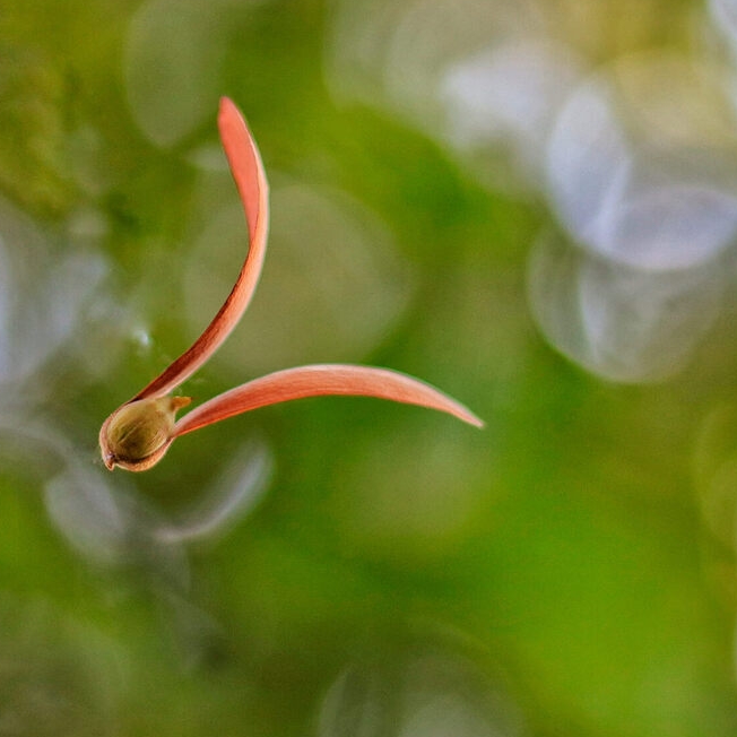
Q: Is pixel (81, 182) more remote from the camera than the pink wing @ (318, 388)?
A. No B. Yes
A: B
Q: What's the z-distance of the seed pod from the camera?
A. 19.7 inches B. 7.7 inches C. 12.3 inches D. 31.3 inches
A: C
Q: Give me the depth of pixel (18, 114).
A. 17.4 inches B. 10.1 inches C. 3.4 inches D. 5.9 inches
A: A
Q: Straight-line distance, pixel (18, 114) to the seed pod @ (139, 432)?
A. 3.3 inches B. 6.6 inches
A: B
Q: Work out how far pixel (27, 142) is from the pink wing @ (318, 388).
A. 3.7 inches B. 7.7 inches
A: B
Q: What is the distance between pixel (36, 144) and pixel (81, 182), measured point to point?
A. 1.8 inches B. 1.0 inches C. 3.5 inches
A: B
Q: How far away does pixel (27, 142) sit from the point where this was shot?
A. 26.1 inches B. 17.3 inches C. 39.4 inches
A: B
